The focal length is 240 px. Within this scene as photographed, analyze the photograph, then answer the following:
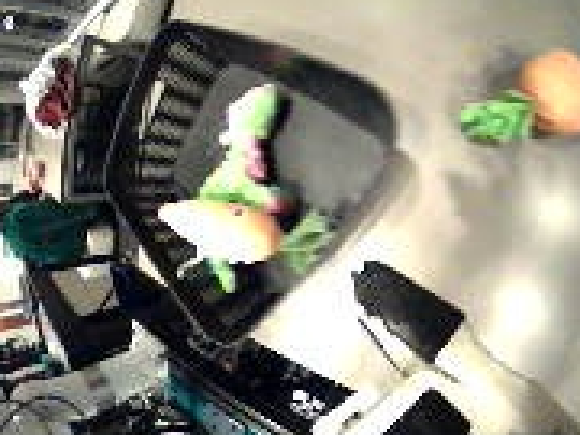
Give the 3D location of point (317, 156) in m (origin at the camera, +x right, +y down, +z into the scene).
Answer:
(0.037, -0.081, 0.322)

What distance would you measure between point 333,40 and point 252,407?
1.898 feet

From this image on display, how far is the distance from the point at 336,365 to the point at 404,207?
238mm

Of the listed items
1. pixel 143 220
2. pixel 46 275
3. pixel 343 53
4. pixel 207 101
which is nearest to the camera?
pixel 343 53

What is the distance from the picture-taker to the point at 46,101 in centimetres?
83.7

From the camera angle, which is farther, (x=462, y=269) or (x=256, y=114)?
(x=256, y=114)

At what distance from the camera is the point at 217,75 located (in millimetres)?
392

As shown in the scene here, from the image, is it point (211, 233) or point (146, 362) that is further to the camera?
point (146, 362)

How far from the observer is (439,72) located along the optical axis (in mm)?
249

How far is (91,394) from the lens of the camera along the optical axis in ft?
0.93

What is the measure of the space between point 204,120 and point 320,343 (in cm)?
42.0

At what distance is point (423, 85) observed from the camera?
260 mm

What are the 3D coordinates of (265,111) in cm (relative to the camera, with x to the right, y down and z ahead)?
(-2.8, -13.8, 30.1)

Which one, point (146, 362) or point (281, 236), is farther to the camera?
point (146, 362)

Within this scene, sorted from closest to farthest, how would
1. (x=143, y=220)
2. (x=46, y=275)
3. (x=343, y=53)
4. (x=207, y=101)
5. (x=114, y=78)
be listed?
(x=343, y=53), (x=143, y=220), (x=207, y=101), (x=46, y=275), (x=114, y=78)

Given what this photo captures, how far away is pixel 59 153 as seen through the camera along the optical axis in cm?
94.5

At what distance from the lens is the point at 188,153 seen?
16.91 inches

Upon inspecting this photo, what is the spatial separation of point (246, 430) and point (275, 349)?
16.8 cm

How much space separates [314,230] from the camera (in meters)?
0.23

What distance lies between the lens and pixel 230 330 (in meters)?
0.26

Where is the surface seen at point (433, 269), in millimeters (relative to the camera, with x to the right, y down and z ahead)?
(171, 57, 266)

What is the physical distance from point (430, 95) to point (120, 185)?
49.1 cm

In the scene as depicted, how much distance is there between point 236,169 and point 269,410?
15.26 inches
